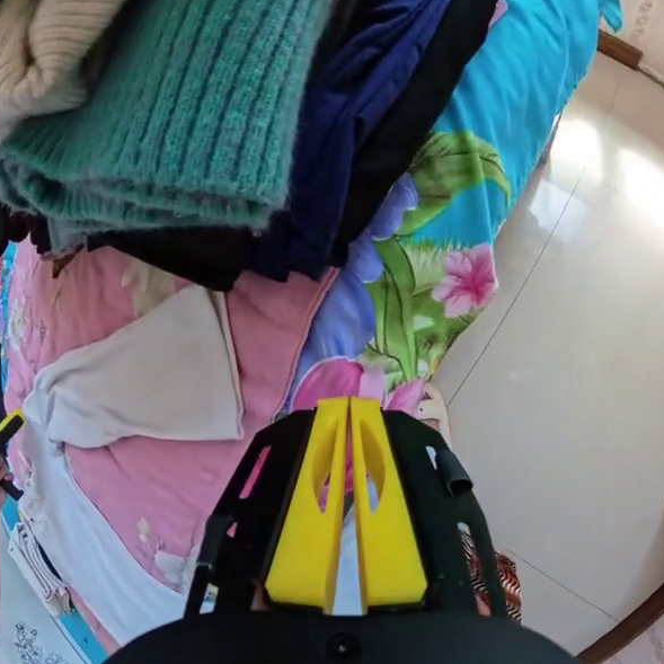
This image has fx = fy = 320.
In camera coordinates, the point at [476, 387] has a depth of 71.9 cm.
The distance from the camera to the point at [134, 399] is 30.1 cm.
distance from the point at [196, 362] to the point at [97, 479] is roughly 31.1 cm
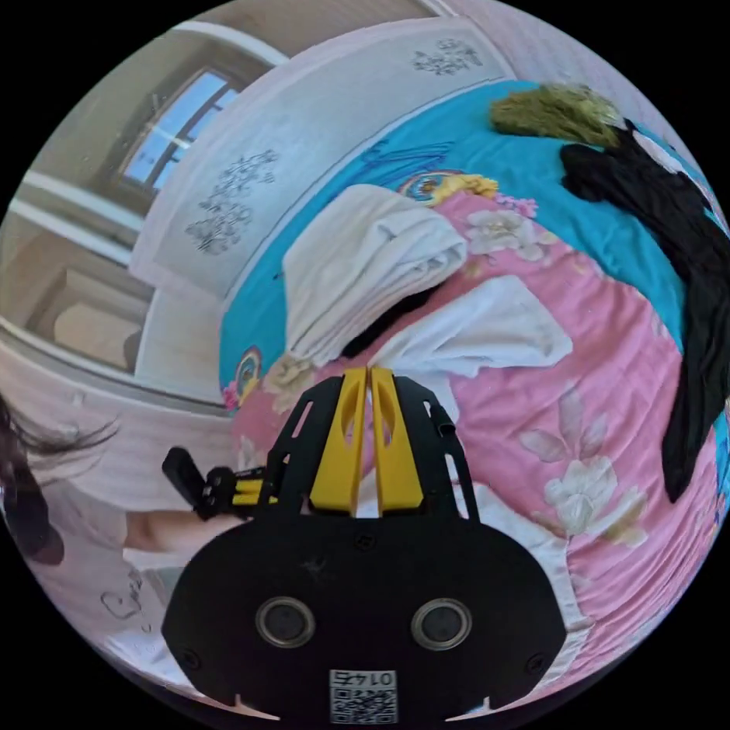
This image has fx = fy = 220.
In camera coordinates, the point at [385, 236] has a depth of 22.1 cm.
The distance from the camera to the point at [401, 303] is 30.7 cm.
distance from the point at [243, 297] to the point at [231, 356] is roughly 23.5 cm
